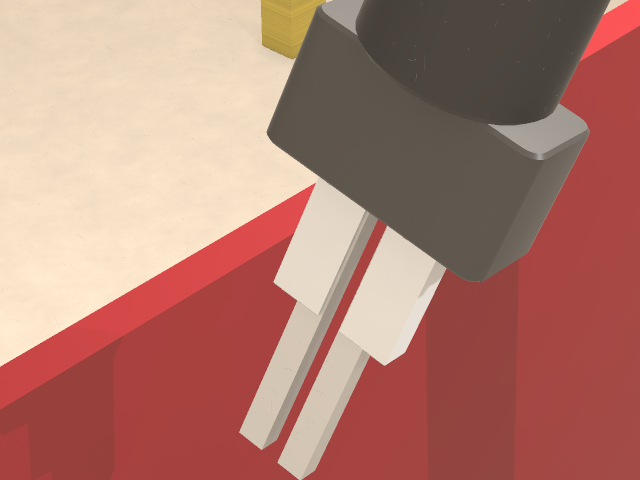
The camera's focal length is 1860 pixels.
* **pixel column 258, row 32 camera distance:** 132in
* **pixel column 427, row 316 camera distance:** 35in
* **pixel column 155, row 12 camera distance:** 135in
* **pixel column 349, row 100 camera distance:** 25in
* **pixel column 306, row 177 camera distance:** 117in
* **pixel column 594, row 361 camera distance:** 41in
